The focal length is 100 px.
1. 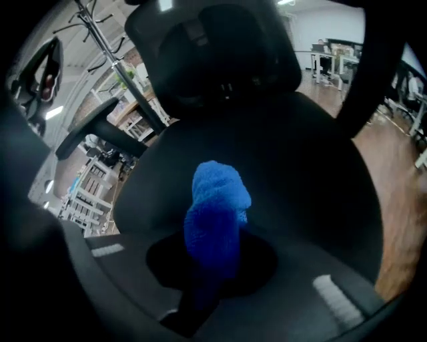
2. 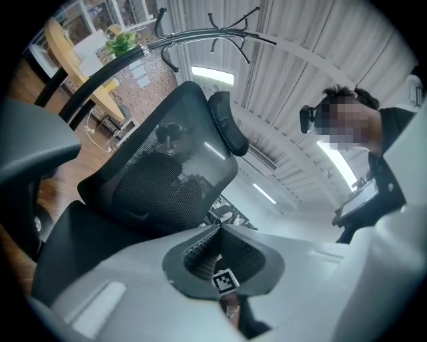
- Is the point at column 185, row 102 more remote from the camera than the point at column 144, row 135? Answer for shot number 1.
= no
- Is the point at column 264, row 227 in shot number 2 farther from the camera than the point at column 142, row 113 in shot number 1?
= yes
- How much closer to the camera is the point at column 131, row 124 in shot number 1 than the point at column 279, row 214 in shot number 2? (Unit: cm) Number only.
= 134.9
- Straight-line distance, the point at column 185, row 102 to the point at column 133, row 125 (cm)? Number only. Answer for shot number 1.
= 316.5
